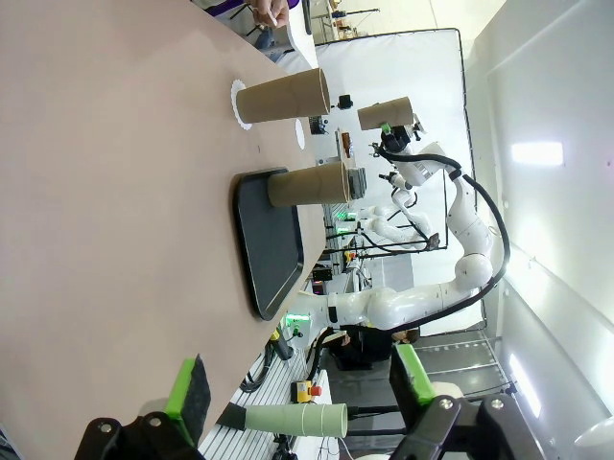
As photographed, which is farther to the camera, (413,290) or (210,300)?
(413,290)

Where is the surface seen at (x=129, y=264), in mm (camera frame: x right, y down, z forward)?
(-167, 29, 304)

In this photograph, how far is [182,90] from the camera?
1.362 ft

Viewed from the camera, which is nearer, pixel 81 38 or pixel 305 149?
pixel 81 38

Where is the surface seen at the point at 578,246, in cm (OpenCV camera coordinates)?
(206.5, 9.6, 203.6)

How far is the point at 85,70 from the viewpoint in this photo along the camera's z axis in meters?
0.248

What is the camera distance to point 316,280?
112.17 inches

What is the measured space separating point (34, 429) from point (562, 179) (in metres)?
3.102

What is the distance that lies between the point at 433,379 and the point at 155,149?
432.9 centimetres

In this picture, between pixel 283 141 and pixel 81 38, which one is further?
pixel 283 141

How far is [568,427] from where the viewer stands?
6.290 feet

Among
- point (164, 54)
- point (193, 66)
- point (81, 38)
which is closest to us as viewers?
point (81, 38)

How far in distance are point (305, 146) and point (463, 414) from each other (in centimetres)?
106.0

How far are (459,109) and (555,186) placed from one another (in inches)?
55.75

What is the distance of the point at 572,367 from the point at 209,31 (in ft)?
10.134

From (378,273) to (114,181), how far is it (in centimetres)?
271.5

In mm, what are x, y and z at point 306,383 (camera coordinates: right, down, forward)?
(8, 546, 1188)

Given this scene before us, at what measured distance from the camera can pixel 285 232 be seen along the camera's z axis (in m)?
0.792

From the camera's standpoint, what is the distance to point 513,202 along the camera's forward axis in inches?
129.81

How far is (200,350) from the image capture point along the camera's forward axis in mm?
403

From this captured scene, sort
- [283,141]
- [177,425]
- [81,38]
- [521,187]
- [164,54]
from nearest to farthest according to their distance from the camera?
[177,425], [81,38], [164,54], [283,141], [521,187]

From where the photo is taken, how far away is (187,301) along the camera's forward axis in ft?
1.294

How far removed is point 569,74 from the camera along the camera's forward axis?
1.785 metres
